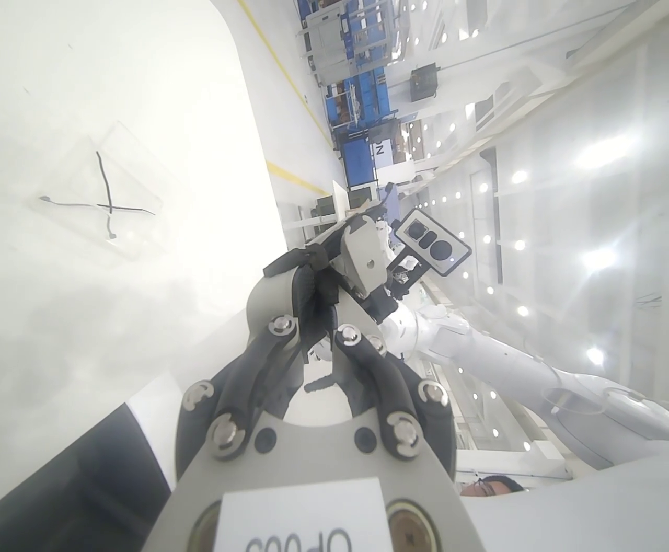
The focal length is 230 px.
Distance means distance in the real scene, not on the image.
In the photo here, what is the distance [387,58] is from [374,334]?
6115 millimetres

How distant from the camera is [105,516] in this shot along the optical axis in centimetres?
45.4

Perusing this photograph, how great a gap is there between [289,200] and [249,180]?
2096 millimetres

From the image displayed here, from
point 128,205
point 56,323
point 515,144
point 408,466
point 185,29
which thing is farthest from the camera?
point 515,144

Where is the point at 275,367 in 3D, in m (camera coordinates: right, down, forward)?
(-0.017, 0.033, 0.084)

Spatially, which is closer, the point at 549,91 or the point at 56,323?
the point at 56,323

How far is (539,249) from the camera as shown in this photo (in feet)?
14.61

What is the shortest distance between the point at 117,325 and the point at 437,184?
7.53m

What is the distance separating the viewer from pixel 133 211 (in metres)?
0.26

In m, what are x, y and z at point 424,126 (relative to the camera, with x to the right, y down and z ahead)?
(2.629, -3.776, 5.944)

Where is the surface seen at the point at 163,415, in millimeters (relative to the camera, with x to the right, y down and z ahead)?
(-384, 344, 567)

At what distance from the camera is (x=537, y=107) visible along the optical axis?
431.9 centimetres

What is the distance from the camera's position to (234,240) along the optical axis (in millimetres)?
436

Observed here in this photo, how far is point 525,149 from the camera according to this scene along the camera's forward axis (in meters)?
4.57

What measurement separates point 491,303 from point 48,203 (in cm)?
704.6

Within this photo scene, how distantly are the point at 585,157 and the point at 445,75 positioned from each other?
2.76 m

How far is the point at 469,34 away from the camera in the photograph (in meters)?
4.41

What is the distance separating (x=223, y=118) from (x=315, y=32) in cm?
530.8

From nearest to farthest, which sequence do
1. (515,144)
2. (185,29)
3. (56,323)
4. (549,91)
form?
(56,323)
(185,29)
(549,91)
(515,144)

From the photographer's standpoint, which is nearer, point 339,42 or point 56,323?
point 56,323

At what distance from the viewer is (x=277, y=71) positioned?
8.881 feet

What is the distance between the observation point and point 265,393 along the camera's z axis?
7.7cm

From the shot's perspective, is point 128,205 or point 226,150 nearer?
point 128,205
